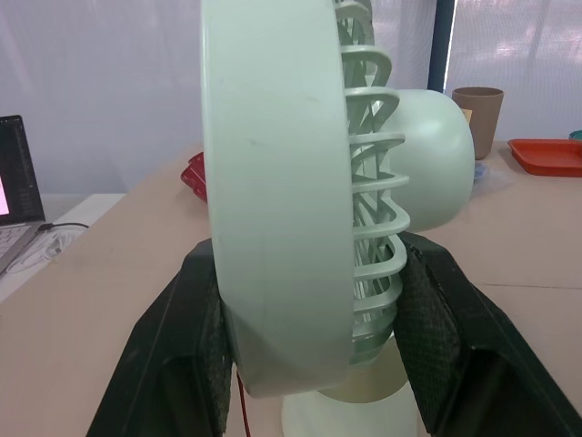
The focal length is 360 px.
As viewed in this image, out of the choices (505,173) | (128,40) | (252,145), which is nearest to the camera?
(252,145)

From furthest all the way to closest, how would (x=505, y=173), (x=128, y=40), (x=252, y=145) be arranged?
1. (x=128, y=40)
2. (x=505, y=173)
3. (x=252, y=145)

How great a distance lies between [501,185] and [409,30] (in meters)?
0.384

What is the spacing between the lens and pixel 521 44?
674 mm

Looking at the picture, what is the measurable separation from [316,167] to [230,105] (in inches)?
0.72

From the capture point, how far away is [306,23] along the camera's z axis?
0.066 metres

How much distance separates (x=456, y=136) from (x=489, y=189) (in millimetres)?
418

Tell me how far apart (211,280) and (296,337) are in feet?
0.064

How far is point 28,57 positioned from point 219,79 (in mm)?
986

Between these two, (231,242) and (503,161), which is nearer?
(231,242)

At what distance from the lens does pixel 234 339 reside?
69 millimetres

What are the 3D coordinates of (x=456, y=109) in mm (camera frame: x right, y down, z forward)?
(55, -36, 118)

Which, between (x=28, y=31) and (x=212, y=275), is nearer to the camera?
(x=212, y=275)

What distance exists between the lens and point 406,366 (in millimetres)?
77

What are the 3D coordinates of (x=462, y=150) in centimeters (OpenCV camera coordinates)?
(5.1, -2.1, 10.7)

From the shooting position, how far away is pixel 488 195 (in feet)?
1.496

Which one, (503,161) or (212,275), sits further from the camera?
(503,161)

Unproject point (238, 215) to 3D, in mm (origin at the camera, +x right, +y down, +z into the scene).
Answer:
(-9, -1, 61)

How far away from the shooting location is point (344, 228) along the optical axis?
0.204ft

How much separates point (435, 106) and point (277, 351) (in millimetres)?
91

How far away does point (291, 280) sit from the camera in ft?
0.206

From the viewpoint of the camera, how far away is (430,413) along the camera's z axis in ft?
0.220

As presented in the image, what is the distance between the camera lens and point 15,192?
659mm
